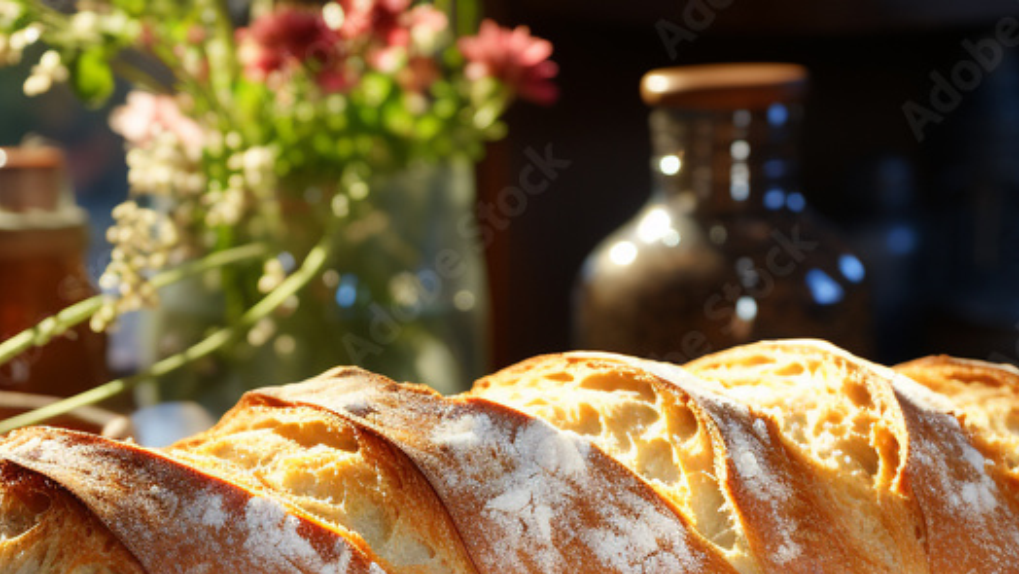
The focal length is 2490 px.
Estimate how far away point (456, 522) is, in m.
0.587
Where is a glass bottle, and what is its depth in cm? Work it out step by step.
Location: (722, 228)
Edges: (702, 353), (749, 65)
Apparent span = √((749 − 702)² + (353 − 65)²) = 292 px
True span ≈ 9.1 cm
Distance from the camera = focal length × true span ÷ apparent span = 2490 × 9.1 ÷ 292 = 77.6 cm
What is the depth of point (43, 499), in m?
0.579
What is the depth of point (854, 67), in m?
1.132
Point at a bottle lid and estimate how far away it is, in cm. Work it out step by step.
Location: (726, 86)
Edges: (642, 90), (809, 82)
Apparent span = √((809 − 642)² + (90 − 82)²) = 167 px
True span ≈ 5.2 cm
Distance from the camera = focal length × true span ÷ apparent span = 2490 × 5.2 ÷ 167 = 77.5 cm
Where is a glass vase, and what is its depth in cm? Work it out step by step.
Location: (349, 302)
Edges: (139, 395), (477, 248)
Apparent span = √((477 − 139)² + (395 − 248)²) = 369 px
True span ≈ 12.5 cm
Distance from the camera = focal length × true span ÷ apparent span = 2490 × 12.5 ÷ 369 = 84.3 cm
